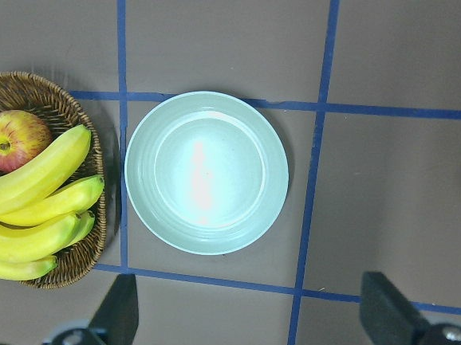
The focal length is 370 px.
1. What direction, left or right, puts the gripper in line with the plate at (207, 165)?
left
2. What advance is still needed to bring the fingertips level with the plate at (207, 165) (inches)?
11.9 in
